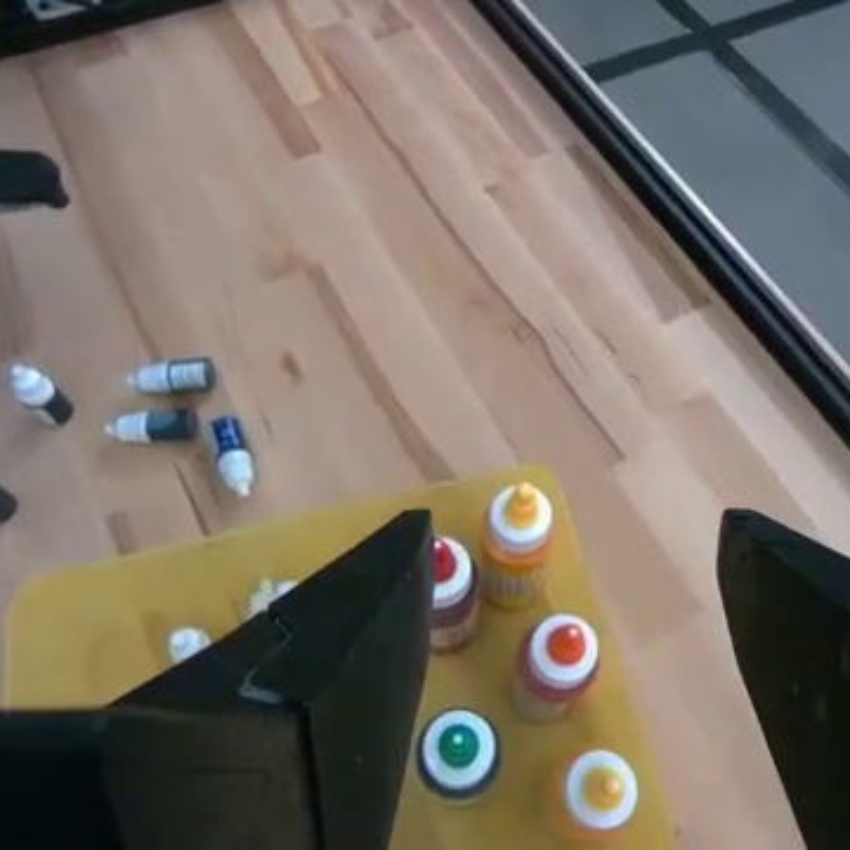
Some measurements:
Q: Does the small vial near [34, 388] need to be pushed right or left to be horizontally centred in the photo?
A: Right
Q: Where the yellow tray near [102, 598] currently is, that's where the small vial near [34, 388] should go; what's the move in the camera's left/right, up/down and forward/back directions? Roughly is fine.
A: Right by 66 millimetres; down by 103 millimetres; back by 53 millimetres
